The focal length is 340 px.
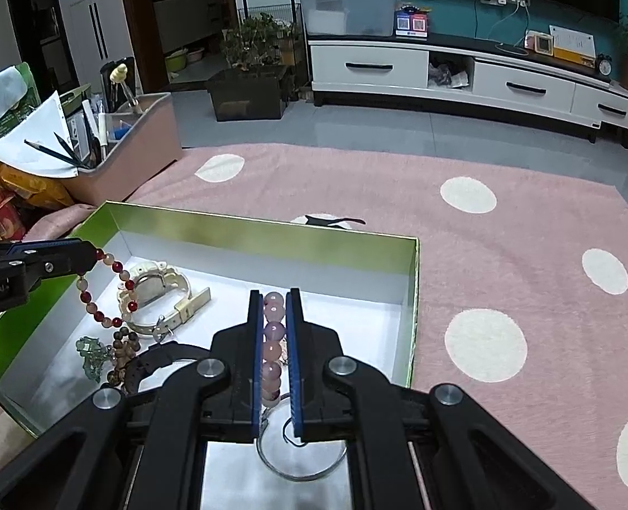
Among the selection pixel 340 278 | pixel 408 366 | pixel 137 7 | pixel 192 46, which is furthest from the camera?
pixel 192 46

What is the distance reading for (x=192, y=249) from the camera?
0.286 metres

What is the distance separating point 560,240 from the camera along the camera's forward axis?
1.022 ft

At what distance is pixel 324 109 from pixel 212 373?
1.815 meters

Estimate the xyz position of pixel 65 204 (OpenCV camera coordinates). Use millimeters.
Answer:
(-336, -60, 373)

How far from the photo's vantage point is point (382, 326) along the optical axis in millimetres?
260

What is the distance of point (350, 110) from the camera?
166.6 cm

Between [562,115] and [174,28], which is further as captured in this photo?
[174,28]

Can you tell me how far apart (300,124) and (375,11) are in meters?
0.688

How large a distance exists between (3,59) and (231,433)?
3956 millimetres

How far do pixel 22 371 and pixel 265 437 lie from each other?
20.4 centimetres

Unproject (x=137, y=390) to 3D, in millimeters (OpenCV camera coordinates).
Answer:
(-126, 105, 217)

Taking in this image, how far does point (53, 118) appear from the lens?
1.215ft

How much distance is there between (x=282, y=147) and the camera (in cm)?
46.4

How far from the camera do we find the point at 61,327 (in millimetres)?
237

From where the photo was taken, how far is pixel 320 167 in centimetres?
42.9

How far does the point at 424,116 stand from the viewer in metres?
1.598

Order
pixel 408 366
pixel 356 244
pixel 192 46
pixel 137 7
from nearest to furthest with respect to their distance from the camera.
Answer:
pixel 408 366 < pixel 356 244 < pixel 137 7 < pixel 192 46

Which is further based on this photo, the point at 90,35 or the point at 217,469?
the point at 90,35

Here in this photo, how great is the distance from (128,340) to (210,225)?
4.57 inches

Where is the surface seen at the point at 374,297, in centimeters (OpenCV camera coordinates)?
(4.8, 3.4, 27.1)

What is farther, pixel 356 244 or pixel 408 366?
pixel 356 244

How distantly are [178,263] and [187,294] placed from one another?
55 millimetres
